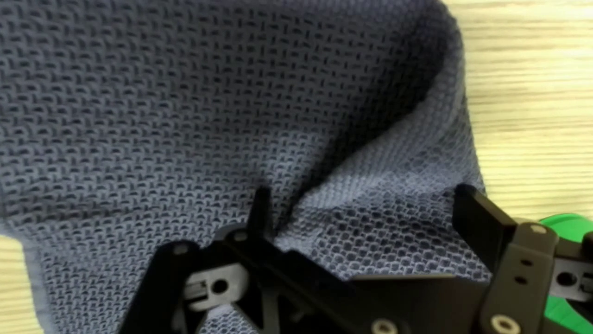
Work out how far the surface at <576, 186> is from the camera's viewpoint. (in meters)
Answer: 0.184 meters
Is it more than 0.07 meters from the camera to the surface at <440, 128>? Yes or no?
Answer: Yes
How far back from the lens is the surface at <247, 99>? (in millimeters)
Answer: 131 millimeters
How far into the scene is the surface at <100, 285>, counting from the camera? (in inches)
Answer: 6.9 inches
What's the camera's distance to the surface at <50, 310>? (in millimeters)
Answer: 182 millimeters
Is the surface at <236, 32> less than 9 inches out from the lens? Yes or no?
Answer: Yes
